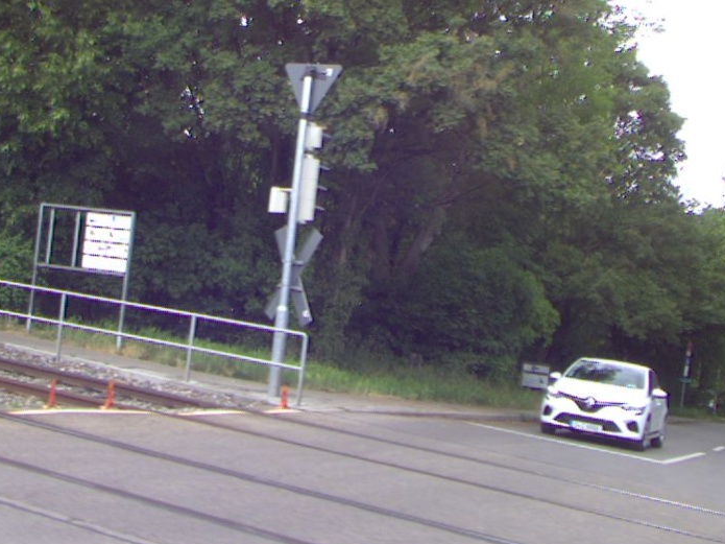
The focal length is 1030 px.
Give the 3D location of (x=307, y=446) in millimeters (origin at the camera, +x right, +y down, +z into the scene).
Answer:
(-575, 1688, 10324)

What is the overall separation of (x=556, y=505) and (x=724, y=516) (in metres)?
2.00

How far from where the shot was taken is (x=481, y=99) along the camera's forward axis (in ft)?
58.1

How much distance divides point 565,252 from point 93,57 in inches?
1034

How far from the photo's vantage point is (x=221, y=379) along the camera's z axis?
598 inches

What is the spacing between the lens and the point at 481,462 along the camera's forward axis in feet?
36.3

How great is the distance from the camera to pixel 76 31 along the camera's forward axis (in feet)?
58.8

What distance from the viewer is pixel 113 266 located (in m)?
16.8

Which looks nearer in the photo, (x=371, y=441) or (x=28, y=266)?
(x=371, y=441)

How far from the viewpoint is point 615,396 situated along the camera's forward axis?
686 inches

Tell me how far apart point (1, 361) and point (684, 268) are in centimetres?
3277

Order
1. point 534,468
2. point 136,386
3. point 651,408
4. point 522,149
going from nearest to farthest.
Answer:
point 534,468
point 136,386
point 651,408
point 522,149

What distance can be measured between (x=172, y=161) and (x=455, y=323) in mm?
11258

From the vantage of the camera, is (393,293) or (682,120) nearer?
(393,293)

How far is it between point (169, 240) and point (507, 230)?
59.4 ft

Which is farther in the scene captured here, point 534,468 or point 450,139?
point 450,139

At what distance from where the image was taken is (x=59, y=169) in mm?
19233

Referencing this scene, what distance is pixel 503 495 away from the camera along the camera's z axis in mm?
9162

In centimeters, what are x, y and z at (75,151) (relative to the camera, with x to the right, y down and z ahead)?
(-531, -214, 1862)

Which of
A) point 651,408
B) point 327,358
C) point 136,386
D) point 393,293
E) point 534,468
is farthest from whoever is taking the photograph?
point 393,293

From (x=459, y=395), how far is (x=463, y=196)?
13.3ft

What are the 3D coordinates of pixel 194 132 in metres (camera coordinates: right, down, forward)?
(-3.04, -2.43, 18.38)

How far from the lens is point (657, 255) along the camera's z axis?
135ft
